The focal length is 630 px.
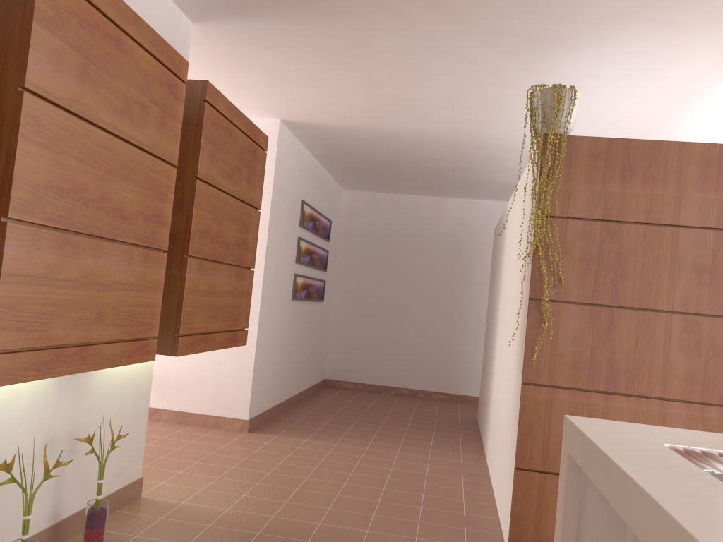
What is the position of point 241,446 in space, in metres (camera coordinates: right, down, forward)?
(-0.85, 1.25, 4.46)

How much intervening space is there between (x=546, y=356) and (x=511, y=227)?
1626 millimetres

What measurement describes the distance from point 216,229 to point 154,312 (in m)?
0.65

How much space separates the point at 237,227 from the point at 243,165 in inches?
12.7

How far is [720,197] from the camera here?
9.46 ft

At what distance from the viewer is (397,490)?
12.3ft

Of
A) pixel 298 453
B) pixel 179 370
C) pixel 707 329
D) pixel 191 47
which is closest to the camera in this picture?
pixel 707 329

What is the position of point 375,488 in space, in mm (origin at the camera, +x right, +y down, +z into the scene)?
(87, 1307, 3758)

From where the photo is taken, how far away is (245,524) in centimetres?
298

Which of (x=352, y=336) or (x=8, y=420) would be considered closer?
(x=8, y=420)

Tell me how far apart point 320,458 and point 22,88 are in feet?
10.8

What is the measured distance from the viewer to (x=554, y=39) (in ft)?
10.2

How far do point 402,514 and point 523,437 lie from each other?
846 mm

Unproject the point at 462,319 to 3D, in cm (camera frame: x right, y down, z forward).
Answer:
(123, 59, 767)

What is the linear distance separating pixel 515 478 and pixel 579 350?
2.21 ft

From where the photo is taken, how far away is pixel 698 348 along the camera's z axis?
286 centimetres

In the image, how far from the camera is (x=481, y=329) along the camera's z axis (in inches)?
300

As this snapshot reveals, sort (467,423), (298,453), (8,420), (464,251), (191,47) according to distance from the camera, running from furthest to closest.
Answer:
(464,251), (467,423), (298,453), (191,47), (8,420)

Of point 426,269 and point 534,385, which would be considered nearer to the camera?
point 534,385

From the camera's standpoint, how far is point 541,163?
301cm

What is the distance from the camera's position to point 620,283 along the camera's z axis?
2925 mm

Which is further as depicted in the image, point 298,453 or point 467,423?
point 467,423

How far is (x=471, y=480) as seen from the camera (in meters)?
4.14
